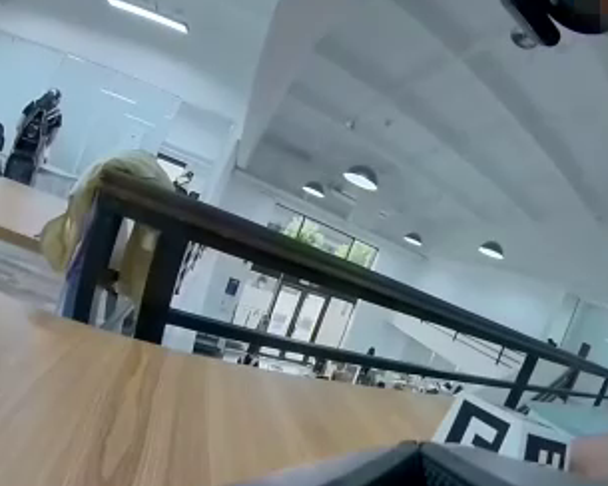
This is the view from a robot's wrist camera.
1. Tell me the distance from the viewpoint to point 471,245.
Approximately 5.54 m
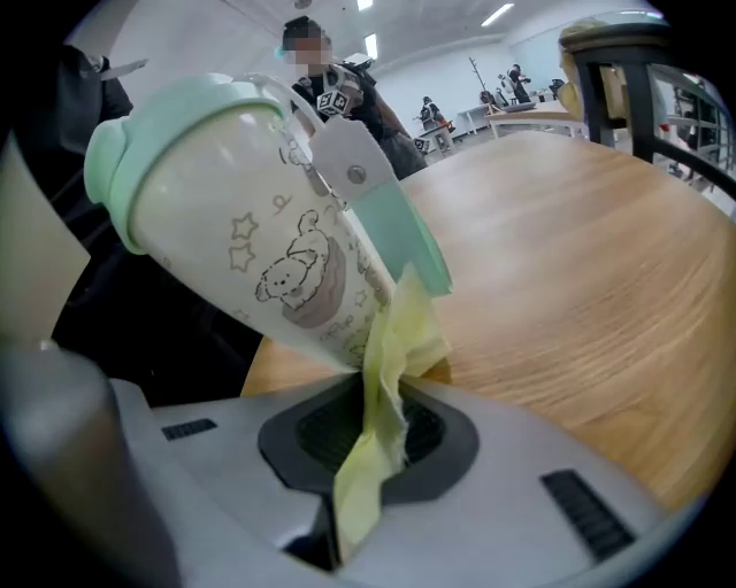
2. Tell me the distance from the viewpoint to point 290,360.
Approximately 0.21 m
